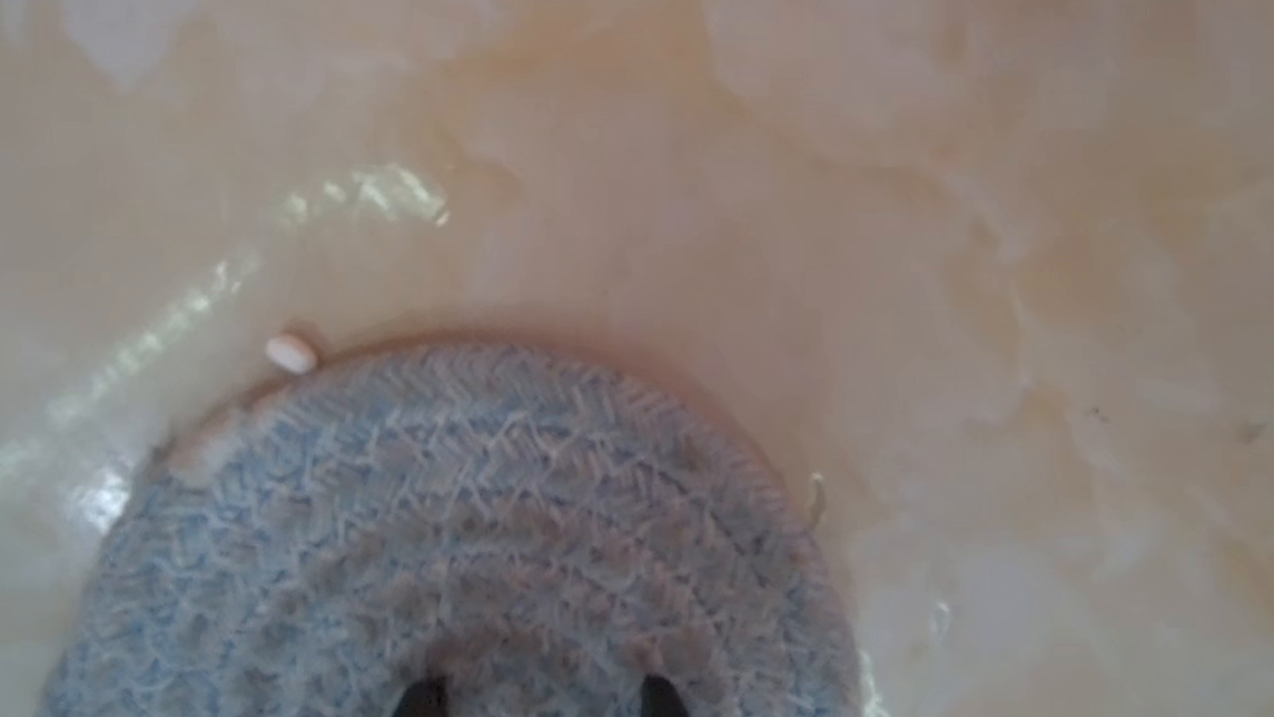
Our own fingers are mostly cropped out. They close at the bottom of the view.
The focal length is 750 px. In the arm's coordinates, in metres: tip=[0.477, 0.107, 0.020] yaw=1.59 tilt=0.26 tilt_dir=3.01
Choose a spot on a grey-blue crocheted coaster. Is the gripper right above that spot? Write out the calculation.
Grey-blue crocheted coaster: at (477, 513)
Going straight down, the gripper lands at: (543, 701)
Offset right in the picture ≈ -0.009 m
Offset up in the picture ≈ 0.024 m
Picture right, in the arm's axes = (cos(yaw), sin(yaw)) = (cos(1.59), sin(1.59)) = (-0.019, 1.000)
Picture up, in the arm's axes = (-sin(yaw), cos(yaw)) = (-1.000, -0.019)
Move = offset right × picture right + offset up × picture up = -0.009 × (-0.019, 1.000) + 0.024 × (-1.000, -0.019) = (-0.024, -0.009) m
Target = tip + move = (0.477, 0.107) + (-0.024, -0.009) = (0.453, 0.098) m
Distance to move = √((-0.024)² + (-0.009)²) = 0.026 m
Lined up (within 0.02 m)? 0.026 ≥ 0.02, so no
